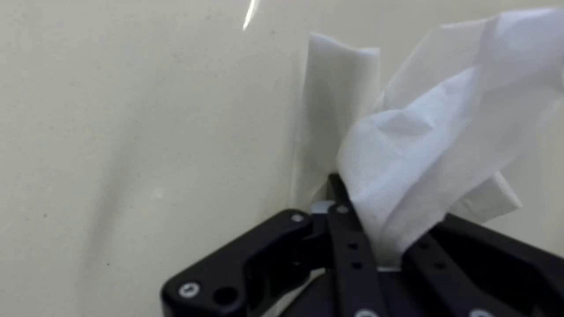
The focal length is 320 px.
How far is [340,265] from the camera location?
0.09 m

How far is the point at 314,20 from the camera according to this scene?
0.16m

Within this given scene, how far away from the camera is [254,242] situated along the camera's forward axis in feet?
0.34

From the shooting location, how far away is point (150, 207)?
0.14m

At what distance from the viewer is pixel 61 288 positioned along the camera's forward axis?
0.14m

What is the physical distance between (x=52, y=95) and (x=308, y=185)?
0.12 m

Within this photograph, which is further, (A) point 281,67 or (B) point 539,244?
(B) point 539,244

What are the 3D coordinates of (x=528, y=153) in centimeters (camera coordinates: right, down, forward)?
(16.8, -0.4, 22.4)

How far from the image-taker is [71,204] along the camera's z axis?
0.443 feet

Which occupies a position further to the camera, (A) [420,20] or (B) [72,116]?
(A) [420,20]

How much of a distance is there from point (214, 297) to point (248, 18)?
12.3cm

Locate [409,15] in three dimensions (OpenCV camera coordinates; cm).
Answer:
(7.0, -8.1, 18.1)

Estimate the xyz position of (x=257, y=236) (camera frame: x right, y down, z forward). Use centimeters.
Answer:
(-0.9, 2.6, 10.8)

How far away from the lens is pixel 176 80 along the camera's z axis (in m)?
0.14

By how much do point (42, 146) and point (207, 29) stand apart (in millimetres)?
84

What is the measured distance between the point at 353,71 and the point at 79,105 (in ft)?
0.40

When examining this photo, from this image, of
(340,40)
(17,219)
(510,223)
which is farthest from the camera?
(510,223)

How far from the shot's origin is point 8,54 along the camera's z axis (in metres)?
0.12

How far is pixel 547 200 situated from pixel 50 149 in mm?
305

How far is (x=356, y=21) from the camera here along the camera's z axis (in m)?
0.17

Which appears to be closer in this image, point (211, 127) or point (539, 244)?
point (211, 127)

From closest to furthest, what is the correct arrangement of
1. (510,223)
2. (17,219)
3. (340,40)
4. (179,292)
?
(179,292) < (17,219) < (340,40) < (510,223)
